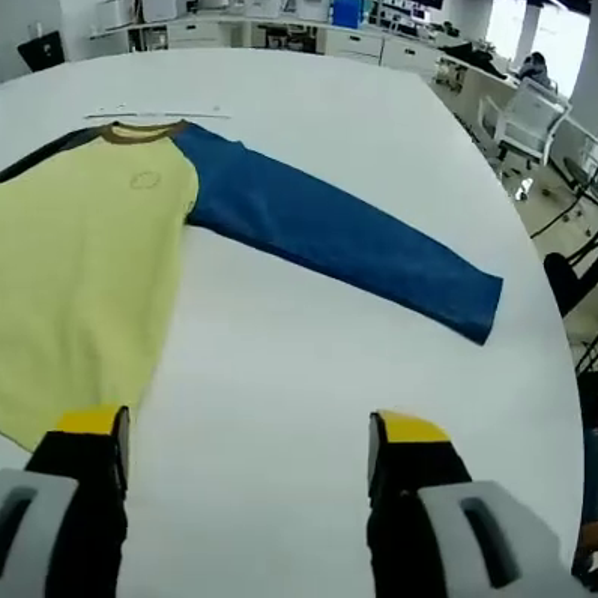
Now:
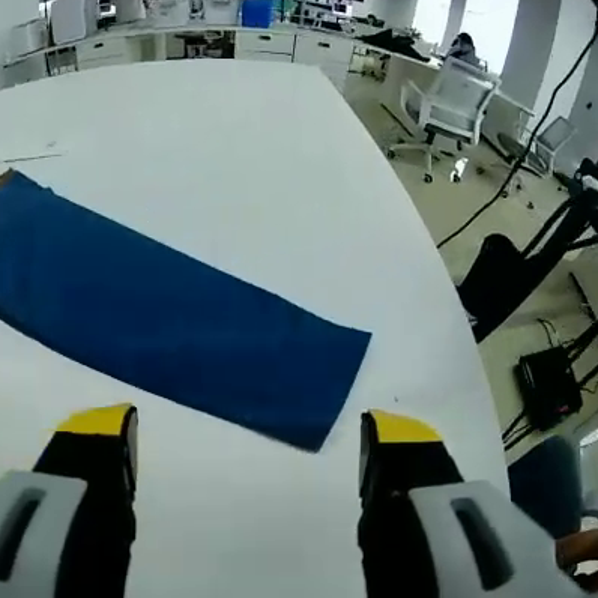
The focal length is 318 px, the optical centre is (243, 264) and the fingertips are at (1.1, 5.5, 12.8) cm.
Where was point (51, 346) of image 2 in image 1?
[291, 260]
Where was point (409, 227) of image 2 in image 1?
[511, 218]
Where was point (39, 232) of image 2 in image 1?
[247, 173]
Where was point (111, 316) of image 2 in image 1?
[341, 242]
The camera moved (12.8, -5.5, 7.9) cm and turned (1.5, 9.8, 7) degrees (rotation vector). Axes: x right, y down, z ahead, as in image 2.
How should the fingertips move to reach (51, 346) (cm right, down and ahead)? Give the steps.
In image 1: (291, 260)
Lens distortion: too large to triangulate
Depth ≈ 18.5 cm
Right of the camera ≈ -13.2 cm
Down from the camera ≈ 5.7 cm
From the fingertips = (right, down, depth) - fingertips = (-13.2, 5.7, 18.5) - (1.1, 5.5, 12.8) = (-14.3, 0.2, 5.7) cm
Between the fingers? no
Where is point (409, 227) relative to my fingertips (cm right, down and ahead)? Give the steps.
In image 1: (511, 218)
Lens distortion: too large to triangulate
Depth ≈ 29.2 cm
Right of the camera ≈ 16.9 cm
Down from the camera ≈ -3.8 cm
From the fingertips = (right, down, depth) - fingertips = (16.9, -3.8, 29.2) - (1.1, 5.5, 12.8) = (15.8, -9.3, 16.4) cm
Between the fingers? no
